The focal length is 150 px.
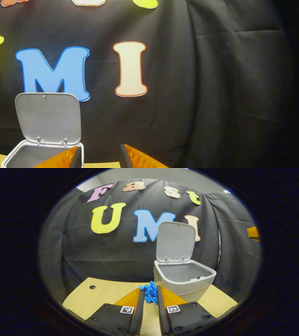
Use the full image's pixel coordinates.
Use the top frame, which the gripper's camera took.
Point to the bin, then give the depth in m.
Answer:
(52, 122), 0.327 m

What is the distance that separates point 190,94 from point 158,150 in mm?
400

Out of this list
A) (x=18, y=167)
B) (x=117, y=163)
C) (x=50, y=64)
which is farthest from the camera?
(x=117, y=163)

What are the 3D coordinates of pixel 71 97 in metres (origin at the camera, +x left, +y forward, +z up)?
(0.201, 0.340, -0.040)

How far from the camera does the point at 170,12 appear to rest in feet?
2.530

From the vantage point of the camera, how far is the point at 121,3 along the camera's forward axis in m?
0.655

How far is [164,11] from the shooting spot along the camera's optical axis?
2.502ft

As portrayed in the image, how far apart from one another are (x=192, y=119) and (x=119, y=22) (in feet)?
2.293

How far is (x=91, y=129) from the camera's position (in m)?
0.638

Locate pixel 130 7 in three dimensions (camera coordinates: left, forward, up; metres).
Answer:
(0.068, 0.677, 0.459)

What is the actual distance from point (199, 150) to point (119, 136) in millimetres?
454

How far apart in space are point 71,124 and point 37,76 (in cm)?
34.8

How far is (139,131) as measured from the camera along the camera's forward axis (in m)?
0.744

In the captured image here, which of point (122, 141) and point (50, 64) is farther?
point (122, 141)

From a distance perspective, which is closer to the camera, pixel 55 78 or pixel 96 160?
pixel 55 78

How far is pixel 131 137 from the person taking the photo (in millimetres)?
730

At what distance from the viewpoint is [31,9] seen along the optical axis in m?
0.443

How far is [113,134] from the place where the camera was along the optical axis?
0.688m
